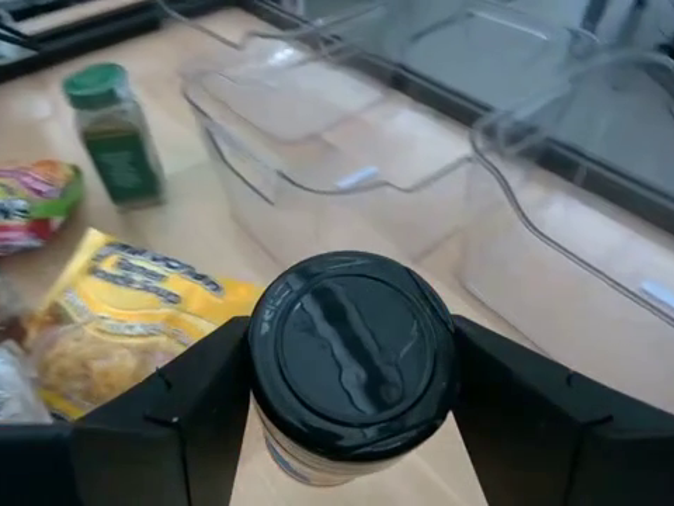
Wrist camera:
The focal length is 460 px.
- Determine the additional camera distance of the surface at (364, 89) over the surface at (486, 360). (in meters)
- around 0.403 metres
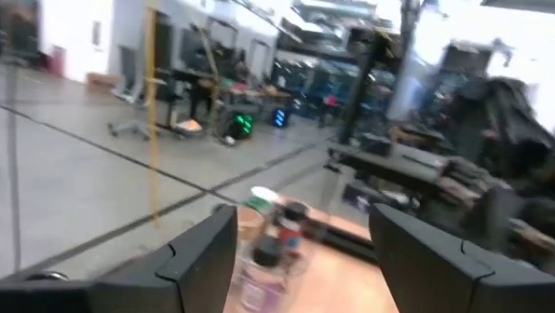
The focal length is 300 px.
- Determine the additional camera distance of the surface at (280, 20) over the surface at (191, 46). (in meters)
- around 1.384 metres
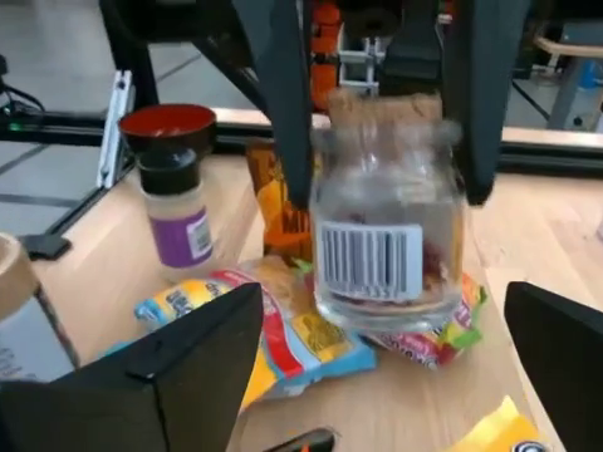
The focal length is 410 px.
- Determine the additional camera distance of the surface at (444, 167) over the surface at (592, 332). (in meters)
- around 0.022 metres
